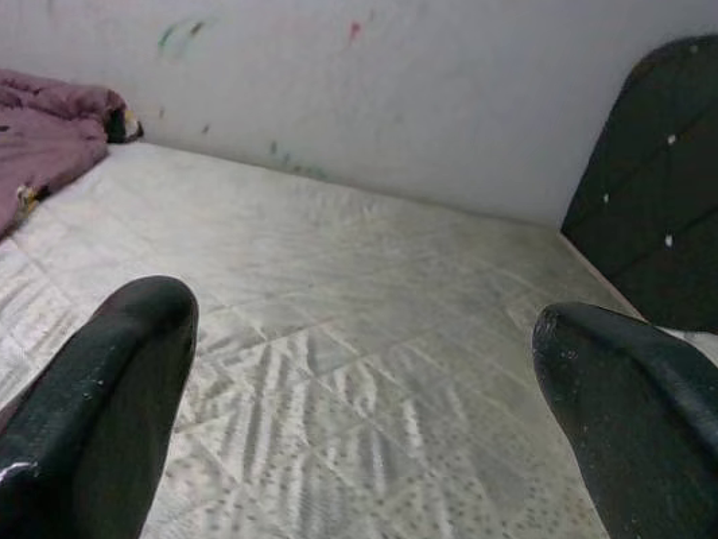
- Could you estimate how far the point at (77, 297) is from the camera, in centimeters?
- 77.7 cm.
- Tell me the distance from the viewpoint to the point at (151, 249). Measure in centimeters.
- 94.7 cm.
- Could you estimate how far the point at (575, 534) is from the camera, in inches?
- 24.4 in.
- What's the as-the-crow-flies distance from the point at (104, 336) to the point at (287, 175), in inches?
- 56.7 in.
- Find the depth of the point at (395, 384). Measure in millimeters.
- 779 mm.
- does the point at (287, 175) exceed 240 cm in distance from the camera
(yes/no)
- No.
